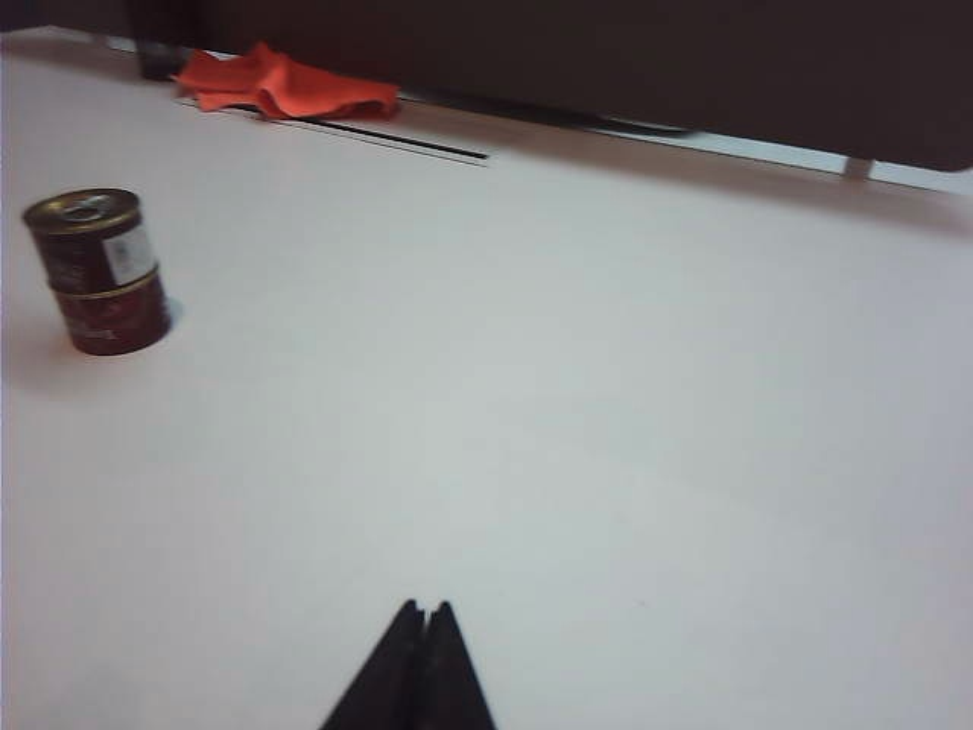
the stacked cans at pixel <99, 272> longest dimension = 8.7 cm
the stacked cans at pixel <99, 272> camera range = 34.9 cm
